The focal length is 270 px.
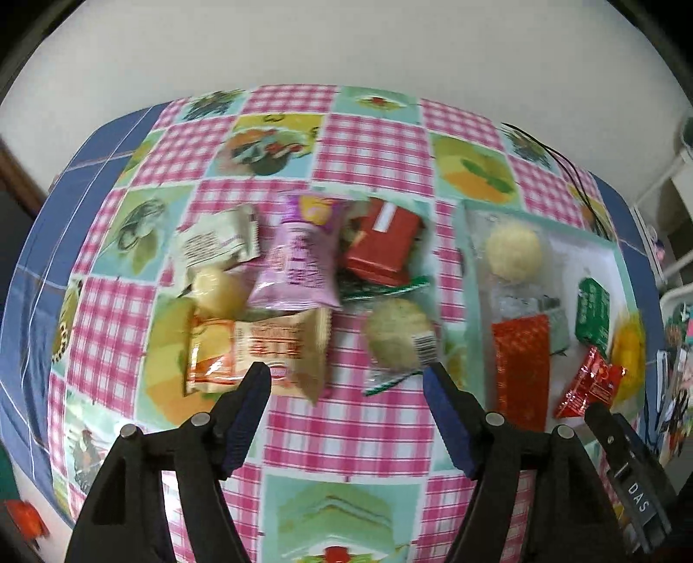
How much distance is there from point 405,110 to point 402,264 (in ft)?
0.82

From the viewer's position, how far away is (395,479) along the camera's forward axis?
0.16 meters

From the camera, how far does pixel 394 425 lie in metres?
0.17

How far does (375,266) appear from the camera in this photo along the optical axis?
188mm

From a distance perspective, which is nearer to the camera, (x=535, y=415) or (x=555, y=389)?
(x=535, y=415)

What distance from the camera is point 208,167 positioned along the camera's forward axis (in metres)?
0.24

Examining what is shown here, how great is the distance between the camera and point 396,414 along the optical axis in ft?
0.58

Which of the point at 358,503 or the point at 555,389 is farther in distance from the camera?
the point at 555,389

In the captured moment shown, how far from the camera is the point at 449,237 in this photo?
22.9cm

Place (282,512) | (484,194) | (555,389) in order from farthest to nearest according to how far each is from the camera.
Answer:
1. (484,194)
2. (555,389)
3. (282,512)

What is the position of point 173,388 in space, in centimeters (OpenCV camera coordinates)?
(-13.6, 7.2, 16.9)

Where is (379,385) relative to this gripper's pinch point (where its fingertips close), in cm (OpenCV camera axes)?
(2.4, 2.5, 4.2)

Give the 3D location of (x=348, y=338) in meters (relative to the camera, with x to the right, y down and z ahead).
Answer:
(0.002, 0.030, 0.193)

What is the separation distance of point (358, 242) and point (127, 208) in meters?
0.28

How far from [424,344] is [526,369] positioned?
83mm

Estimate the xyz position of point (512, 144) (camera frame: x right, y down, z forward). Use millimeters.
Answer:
(247, -226, 287)

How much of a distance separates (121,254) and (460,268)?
0.34 meters

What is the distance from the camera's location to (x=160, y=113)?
0.954 ft

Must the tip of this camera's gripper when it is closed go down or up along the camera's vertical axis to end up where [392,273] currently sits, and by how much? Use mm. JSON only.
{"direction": "up", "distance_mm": 52}

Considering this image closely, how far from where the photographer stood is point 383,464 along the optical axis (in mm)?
163

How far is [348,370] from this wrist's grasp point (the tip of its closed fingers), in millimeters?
57

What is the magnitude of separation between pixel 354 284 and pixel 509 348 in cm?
12.7

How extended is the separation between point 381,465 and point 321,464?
0.04m

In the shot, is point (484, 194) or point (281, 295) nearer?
point (281, 295)

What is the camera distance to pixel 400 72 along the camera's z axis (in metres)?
0.28

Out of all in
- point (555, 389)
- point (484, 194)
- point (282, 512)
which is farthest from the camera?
point (484, 194)

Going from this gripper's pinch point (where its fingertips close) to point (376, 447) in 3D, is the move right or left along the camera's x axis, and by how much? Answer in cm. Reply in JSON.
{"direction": "right", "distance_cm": 2.2}
